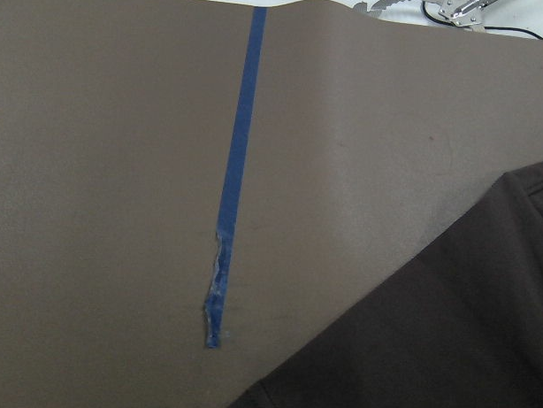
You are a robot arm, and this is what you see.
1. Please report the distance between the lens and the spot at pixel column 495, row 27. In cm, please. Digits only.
49.6
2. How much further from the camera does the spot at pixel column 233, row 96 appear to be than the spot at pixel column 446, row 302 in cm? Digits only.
6.4
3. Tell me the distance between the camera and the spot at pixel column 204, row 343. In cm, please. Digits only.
18.9
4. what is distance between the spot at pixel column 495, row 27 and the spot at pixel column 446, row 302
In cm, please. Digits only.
43.1
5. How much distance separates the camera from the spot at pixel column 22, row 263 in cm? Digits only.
20.4
